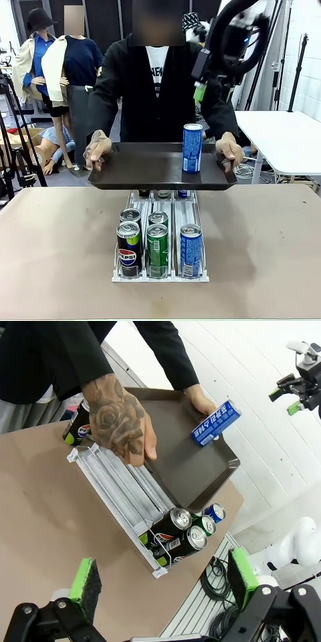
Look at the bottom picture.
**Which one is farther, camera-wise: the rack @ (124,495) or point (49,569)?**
The rack @ (124,495).

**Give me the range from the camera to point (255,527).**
7 ft.

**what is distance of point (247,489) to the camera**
7 ft.

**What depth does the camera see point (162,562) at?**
2 ft.

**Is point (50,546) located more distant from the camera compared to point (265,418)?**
Nope.

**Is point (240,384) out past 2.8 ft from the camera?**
Yep.

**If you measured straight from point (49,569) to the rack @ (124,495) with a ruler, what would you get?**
1 ft.

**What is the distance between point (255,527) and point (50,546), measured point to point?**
7 ft.

